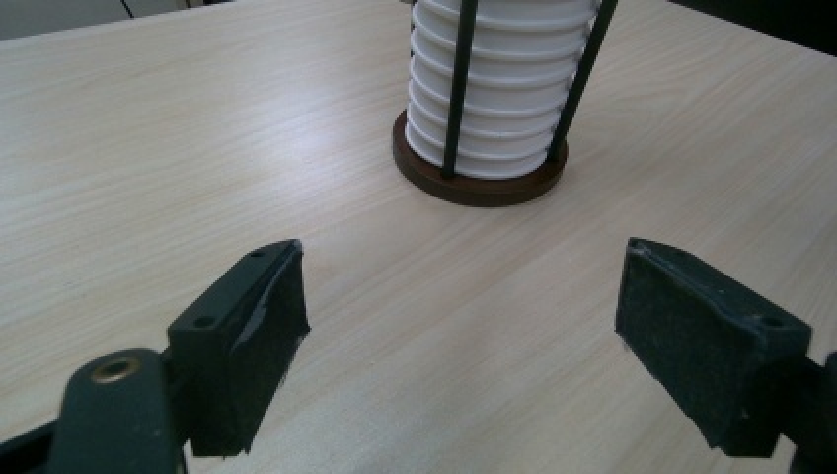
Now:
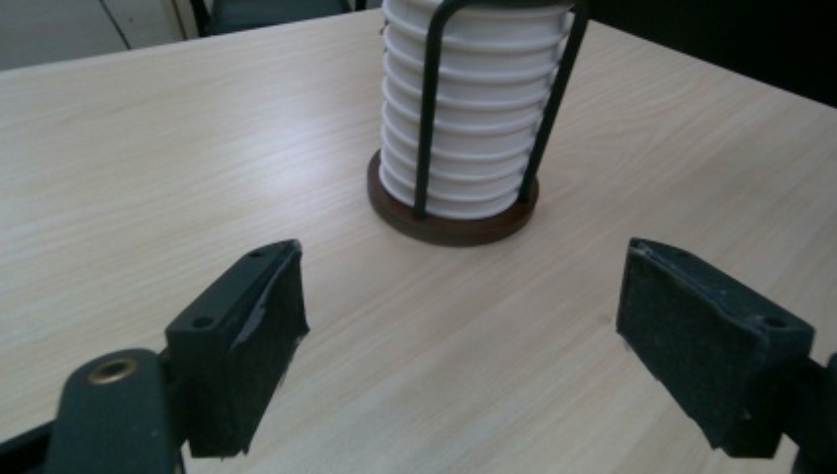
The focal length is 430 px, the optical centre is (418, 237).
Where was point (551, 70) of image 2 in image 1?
[588, 19]
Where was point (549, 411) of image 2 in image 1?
[585, 365]
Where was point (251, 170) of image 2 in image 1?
[275, 133]
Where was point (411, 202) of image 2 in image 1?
[440, 162]
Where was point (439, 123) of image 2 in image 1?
[472, 76]
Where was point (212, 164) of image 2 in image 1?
[235, 128]
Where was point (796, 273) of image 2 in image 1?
[834, 233]
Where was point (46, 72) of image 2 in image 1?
[63, 38]
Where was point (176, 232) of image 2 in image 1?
[204, 193]
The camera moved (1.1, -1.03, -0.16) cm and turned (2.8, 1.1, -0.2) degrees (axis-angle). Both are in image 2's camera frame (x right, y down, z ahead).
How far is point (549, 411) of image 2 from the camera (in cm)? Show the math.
Match in image 1: (585, 365)
Lens distortion: small
With the camera's turn undone = (585, 365) rotated by (-2.8, -1.1, 0.2) degrees = (578, 388)
Shift in x = 578 - 549 = 29 px
Pixels from centre = 578 - 418 = 160 px
Depth = (focal length * move right - pixels from centre * move ahead) / shift = (430 * 1.1 - 160 * (-0.16)) / 29 = (473 - (-25.6)) / 29 = 498.6 / 29 = 17.2 cm
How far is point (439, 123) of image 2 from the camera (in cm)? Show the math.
Match in image 1: (472, 76)
Lens distortion: small
With the camera's turn undone = (472, 76) rotated by (-2.8, -1.1, 0.2) degrees = (463, 100)
Shift in x = 463 - 439 = 24 px
Pixels from centre = 463 - 418 = 45 px
Depth = (focal length * move right - pixels from centre * move ahead) / shift = (430 * 1.1 - 45 * (-0.16)) / 24 = (473 - (-7.2)) / 24 = 480.2 / 24 = 20.0 cm
